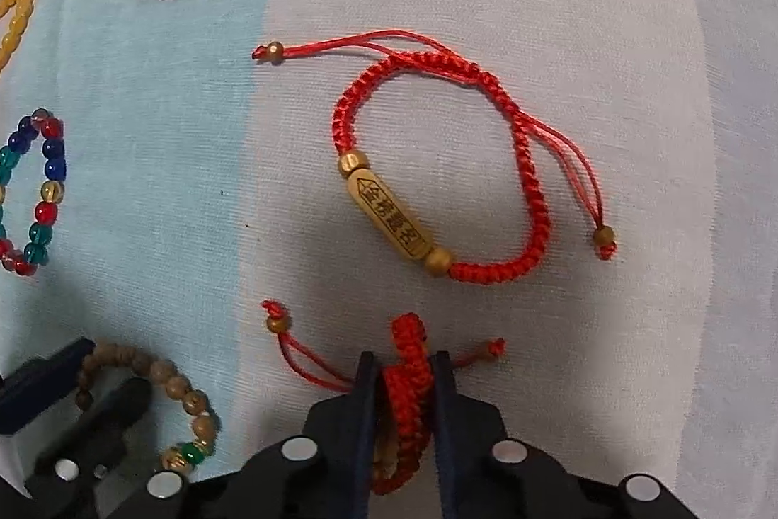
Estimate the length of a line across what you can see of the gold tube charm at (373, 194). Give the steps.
True span: about 3.6 cm
Edges: (341, 156), (425, 257)
Span in the image = sqrt((425 - 341)^2 + (257 - 156)^2) = 131 px
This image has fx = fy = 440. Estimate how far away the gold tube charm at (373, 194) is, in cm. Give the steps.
Depth = focal length * true span / span in the image = 440 * 3.6 / 131 = 12.1 cm
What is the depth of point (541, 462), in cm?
7.3
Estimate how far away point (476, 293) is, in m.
0.117
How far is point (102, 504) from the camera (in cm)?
13.1
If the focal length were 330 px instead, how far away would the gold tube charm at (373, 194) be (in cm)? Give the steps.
Depth = focal length * true span / span in the image = 330 * 3.6 / 131 = 9.1 cm
